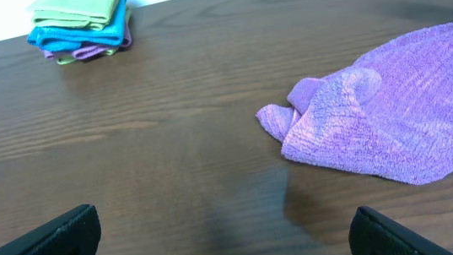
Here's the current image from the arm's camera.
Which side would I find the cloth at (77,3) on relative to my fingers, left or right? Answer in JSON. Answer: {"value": "left"}
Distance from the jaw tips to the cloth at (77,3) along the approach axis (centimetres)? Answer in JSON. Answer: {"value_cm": 34.6}
